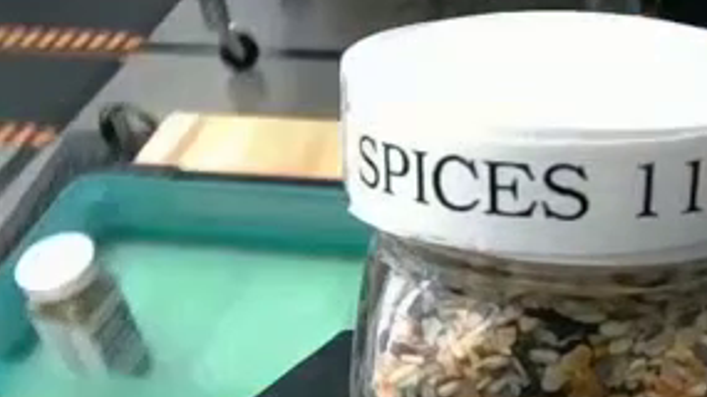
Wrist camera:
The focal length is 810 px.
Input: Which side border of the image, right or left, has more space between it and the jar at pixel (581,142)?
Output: left
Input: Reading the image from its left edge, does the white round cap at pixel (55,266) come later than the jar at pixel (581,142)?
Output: no
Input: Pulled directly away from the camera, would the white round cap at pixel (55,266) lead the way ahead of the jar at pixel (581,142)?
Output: yes
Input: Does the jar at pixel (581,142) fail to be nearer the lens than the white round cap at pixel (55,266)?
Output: no
